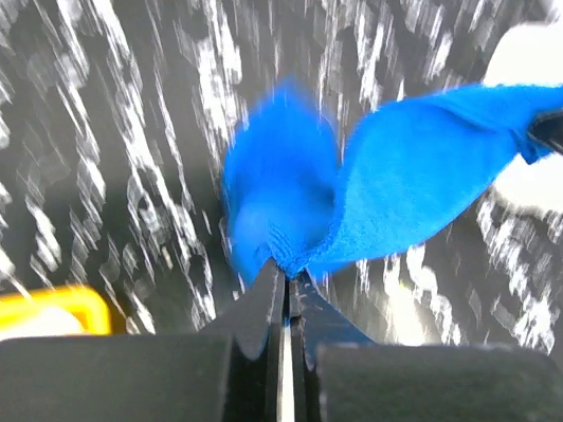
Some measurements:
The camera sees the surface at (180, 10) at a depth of 54.5 centimeters.
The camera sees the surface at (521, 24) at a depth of 65.6 centimeters.
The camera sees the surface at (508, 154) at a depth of 21.0 centimeters.
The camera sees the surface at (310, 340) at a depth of 7.7 centimeters.
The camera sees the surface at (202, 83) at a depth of 52.1 centimeters.
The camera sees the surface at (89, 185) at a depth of 46.1 centimeters.
